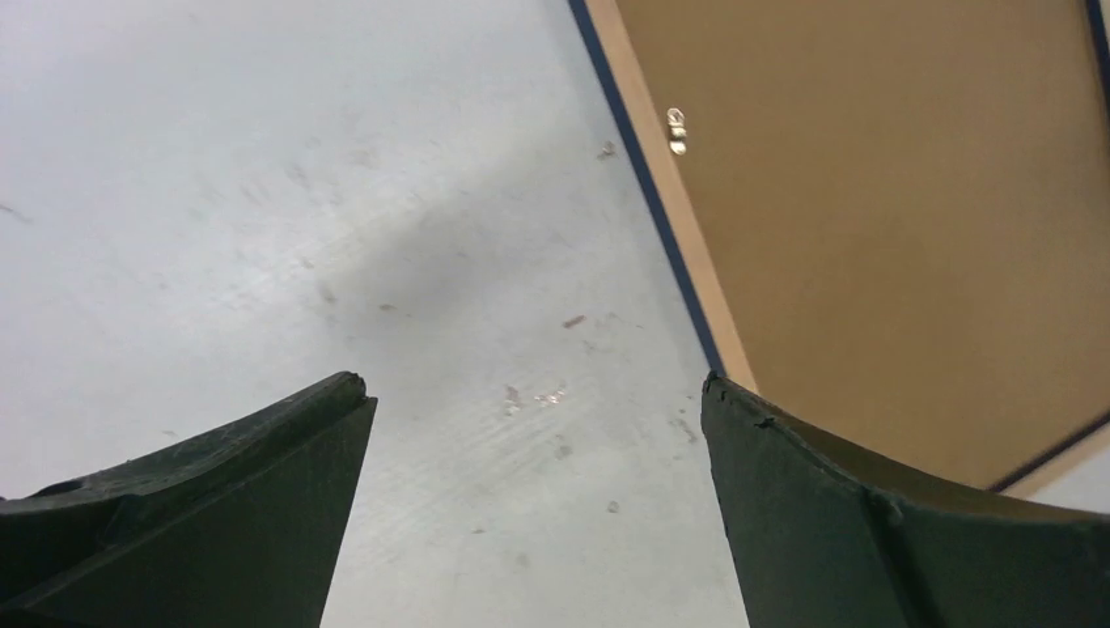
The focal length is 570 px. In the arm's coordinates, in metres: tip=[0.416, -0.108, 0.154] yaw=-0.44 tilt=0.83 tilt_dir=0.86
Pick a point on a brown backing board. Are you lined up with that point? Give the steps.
Brown backing board: pixel (892, 173)
Where the gripper would land, going straight down: (465, 326)
Error right in the image: about 0.260 m
Error up in the image: about 0.089 m
Image right, in the arm's axes = (cos(yaw), sin(yaw)) = (cos(-0.44), sin(-0.44)) = (0.905, -0.426)
Image up, in the arm's axes = (-sin(yaw), cos(yaw)) = (0.426, 0.905)
Move = error right * image right + error up * image up = 0.260 * (0.905, -0.426) + 0.089 * (0.426, 0.905) = (0.273, -0.030) m
Goal = tip + move = (0.416, -0.108) + (0.273, -0.030) = (0.689, -0.138) m
Length of the move = sqrt(0.273^2 + (-0.030)^2) = 0.275 m
Lined up (within 0.02 m)? 0.275 >= 0.02, so no
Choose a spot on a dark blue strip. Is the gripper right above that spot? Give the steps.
Dark blue strip: pixel (606, 84)
Where the gripper would land, going straight down: (465, 326)
Error right in the image: about 0.075 m
Error up in the image: about 0.126 m
Image right, in the arm's axes = (cos(yaw), sin(yaw)) = (cos(-0.44), sin(-0.44)) = (0.905, -0.426)
Image up, in the arm's axes = (-sin(yaw), cos(yaw)) = (0.426, 0.905)
Move = error right * image right + error up * image up = 0.075 * (0.905, -0.426) + 0.126 * (0.426, 0.905) = (0.122, 0.082) m
Goal = tip + move = (0.416, -0.108) + (0.122, 0.082) = (0.538, -0.026) m
Length of the move = sqrt(0.122^2 + 0.082^2) = 0.147 m
Lined up (within 0.02 m)? 0.147 >= 0.02, so no
